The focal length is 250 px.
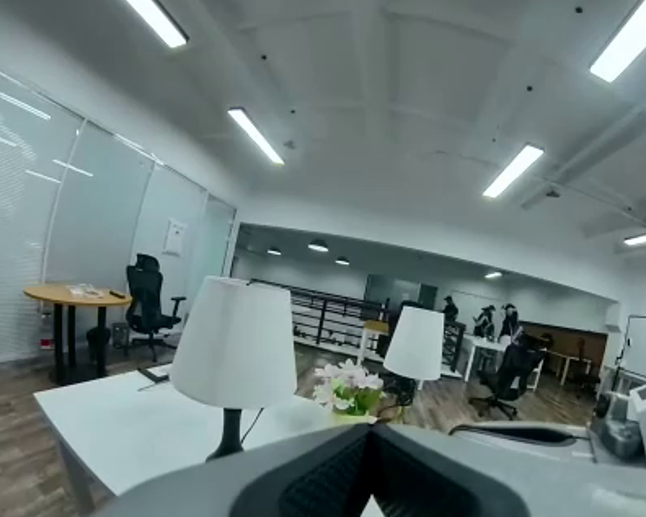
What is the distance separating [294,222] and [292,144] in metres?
1.667

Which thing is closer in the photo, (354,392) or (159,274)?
(354,392)

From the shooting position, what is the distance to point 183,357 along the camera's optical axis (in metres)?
0.328

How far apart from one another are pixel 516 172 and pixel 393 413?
108.31 inches

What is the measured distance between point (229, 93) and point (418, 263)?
4.169m

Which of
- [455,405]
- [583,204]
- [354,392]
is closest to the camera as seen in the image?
[354,392]

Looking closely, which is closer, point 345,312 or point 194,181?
point 194,181

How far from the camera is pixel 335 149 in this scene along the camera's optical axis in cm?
439.6

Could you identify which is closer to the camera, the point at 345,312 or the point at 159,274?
the point at 159,274

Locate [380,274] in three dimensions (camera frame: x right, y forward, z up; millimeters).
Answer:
(1123, 4706, -305)

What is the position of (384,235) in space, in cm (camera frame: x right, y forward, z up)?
(102.2, 410.5, 40.4)

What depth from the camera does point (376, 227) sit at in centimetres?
416.0

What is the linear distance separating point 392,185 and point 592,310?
16.163ft

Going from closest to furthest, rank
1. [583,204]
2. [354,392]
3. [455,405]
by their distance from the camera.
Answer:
[354,392] → [455,405] → [583,204]

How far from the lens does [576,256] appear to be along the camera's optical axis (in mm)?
3087

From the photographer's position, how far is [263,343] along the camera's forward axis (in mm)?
341

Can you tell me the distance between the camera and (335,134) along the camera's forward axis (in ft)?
13.062

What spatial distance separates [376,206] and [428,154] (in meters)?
1.237

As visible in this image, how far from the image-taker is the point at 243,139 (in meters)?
4.043

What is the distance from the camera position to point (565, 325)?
3371mm

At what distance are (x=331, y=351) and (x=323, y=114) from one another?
12.784 feet

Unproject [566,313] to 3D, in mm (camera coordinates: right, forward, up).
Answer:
(4836, 3393, -919)

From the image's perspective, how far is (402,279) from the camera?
14.978ft
